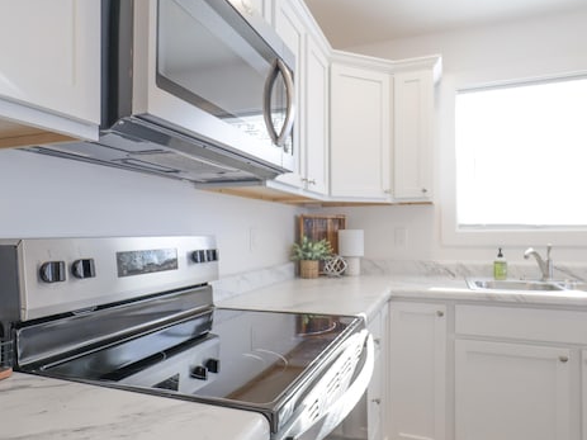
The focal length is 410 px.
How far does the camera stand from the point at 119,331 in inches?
40.8

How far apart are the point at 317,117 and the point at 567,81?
1.53 meters

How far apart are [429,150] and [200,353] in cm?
182

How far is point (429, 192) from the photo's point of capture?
231 centimetres

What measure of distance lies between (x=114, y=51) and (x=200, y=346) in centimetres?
70

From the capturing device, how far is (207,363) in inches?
34.9

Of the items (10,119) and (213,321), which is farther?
(213,321)

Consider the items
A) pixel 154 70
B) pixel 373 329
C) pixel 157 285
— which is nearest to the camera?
pixel 154 70

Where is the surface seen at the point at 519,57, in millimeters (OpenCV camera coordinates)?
(1320, -950, 2432)

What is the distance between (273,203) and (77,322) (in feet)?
4.59

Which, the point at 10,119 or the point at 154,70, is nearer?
the point at 10,119

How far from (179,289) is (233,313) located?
213mm

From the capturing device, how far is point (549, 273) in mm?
2220

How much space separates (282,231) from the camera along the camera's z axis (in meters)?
2.32

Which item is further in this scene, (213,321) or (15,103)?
(213,321)

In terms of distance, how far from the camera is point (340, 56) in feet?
7.27

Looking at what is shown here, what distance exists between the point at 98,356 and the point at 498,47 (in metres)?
2.64

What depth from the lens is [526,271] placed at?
233 centimetres

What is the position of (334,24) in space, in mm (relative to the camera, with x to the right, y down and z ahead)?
(242, -1178, 2478)

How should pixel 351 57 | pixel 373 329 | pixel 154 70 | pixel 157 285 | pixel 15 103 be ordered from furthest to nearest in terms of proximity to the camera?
pixel 351 57 > pixel 373 329 > pixel 157 285 > pixel 154 70 > pixel 15 103

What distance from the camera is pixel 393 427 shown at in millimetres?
1960

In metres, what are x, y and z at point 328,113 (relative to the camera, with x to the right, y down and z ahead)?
(0.19, -0.57, 2.20)

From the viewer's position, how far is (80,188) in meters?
1.04
